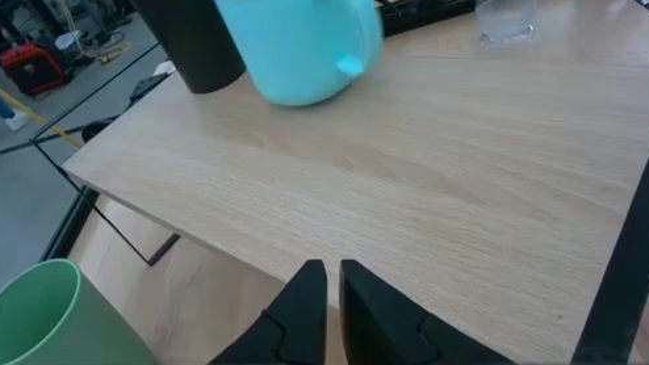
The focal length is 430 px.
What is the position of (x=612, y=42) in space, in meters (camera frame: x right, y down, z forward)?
(0.316, -0.153, 0.499)

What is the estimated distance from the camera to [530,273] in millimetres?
169

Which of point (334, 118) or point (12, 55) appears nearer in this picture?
point (334, 118)

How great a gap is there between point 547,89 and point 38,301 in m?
0.38

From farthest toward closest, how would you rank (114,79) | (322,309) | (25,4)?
(25,4)
(114,79)
(322,309)

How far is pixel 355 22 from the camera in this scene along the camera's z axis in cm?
28.0

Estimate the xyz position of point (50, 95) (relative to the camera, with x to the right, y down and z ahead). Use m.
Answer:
(-2.539, -0.814, 3.800)

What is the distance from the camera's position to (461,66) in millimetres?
289

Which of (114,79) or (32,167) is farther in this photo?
(114,79)

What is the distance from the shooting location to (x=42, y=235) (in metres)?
2.13

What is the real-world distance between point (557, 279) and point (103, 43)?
5.08 metres

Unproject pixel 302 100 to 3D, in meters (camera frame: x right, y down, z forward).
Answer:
(-0.015, -0.055, 0.293)

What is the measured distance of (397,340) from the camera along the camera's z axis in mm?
65

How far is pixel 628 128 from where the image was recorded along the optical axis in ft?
0.69

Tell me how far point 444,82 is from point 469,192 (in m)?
0.10

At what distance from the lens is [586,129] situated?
0.709 ft

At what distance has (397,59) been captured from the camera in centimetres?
32.1

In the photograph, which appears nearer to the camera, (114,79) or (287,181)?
(287,181)

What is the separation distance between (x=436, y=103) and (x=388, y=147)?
1.83 inches

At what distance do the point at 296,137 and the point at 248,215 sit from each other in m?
0.07

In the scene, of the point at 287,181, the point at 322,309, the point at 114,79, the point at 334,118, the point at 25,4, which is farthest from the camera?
the point at 25,4

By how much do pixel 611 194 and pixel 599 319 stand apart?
0.06 m

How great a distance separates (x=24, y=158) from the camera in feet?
9.68
